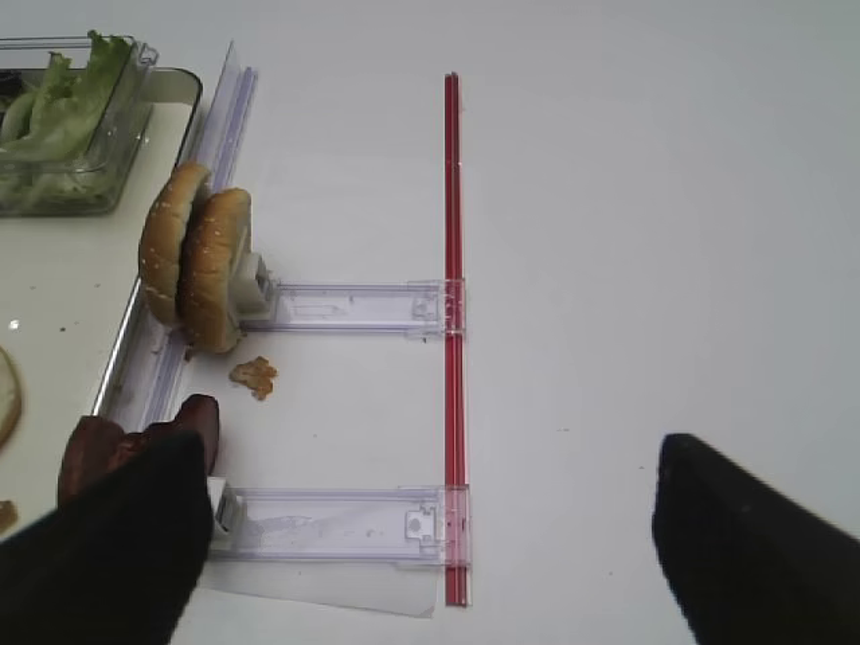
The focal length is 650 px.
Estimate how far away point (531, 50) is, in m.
0.513
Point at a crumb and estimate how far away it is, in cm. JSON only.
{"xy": [251, 378], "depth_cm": 35.7}
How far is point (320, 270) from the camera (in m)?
0.399
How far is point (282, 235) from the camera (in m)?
0.414
